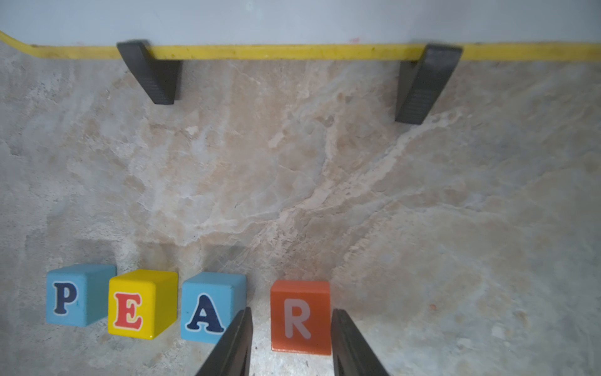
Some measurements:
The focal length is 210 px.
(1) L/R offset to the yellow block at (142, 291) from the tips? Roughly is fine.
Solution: left by 8 cm
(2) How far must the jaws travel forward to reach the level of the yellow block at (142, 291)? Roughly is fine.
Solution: around 2 cm
